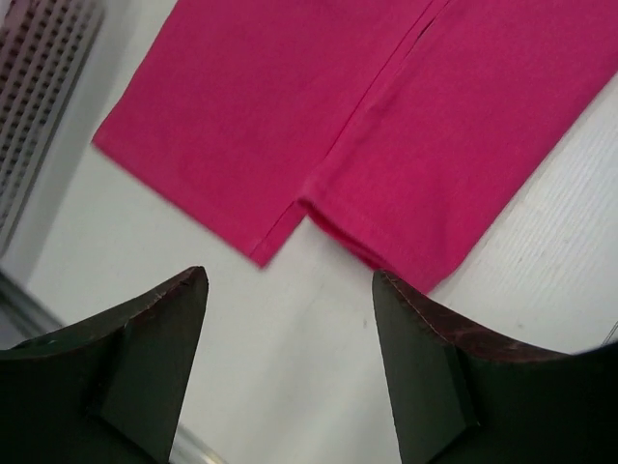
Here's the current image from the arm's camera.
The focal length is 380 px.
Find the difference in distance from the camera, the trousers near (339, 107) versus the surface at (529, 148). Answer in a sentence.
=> Relative to the surface at (529, 148), the trousers near (339, 107) is further back by 3.9 cm.
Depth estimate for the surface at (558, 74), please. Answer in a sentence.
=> The surface at (558, 74) lies at roughly 25.4 cm from the camera.
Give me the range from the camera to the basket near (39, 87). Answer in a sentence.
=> The camera sees the basket near (39, 87) at a depth of 32.0 cm.
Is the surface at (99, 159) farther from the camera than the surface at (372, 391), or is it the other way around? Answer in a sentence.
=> Of the two, the surface at (99, 159) and the surface at (372, 391), the farther is the surface at (99, 159).
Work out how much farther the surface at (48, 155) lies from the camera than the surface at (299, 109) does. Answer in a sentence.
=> The depth of the surface at (48, 155) exceeds that of the surface at (299, 109) by 5.8 cm.
